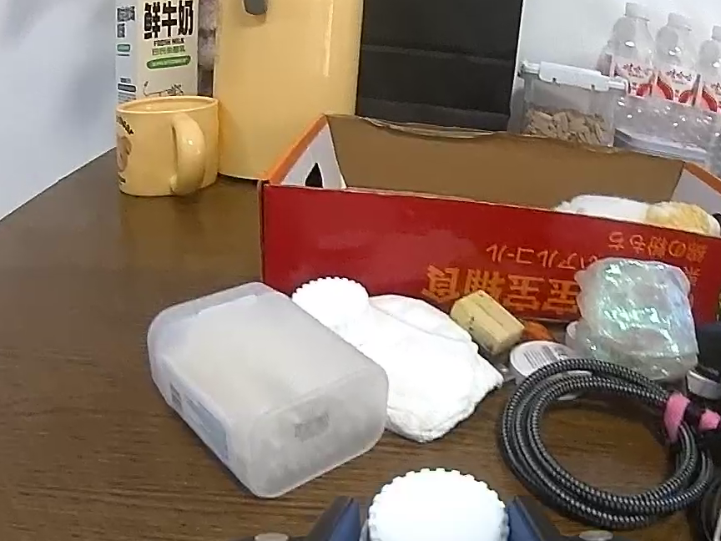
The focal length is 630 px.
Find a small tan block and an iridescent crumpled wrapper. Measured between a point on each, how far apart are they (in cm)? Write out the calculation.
Small tan block: pixel (487, 319), depth ≈ 29.9 cm
Iridescent crumpled wrapper: pixel (640, 319), depth ≈ 26.8 cm
Offset in the image plane ≈ 6.6 cm
Depth offset = 29.9 - 26.8 = 3.1 cm
Total distance = √(offset in the image plane² + depth offset²) = √(6.6² + 3.1²) = 7.3 cm
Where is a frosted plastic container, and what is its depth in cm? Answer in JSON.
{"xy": [264, 389], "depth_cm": 20.9}
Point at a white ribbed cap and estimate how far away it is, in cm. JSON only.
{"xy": [436, 538], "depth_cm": 14.2}
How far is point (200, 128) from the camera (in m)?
0.48
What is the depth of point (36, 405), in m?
0.24
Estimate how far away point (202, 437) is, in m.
0.22
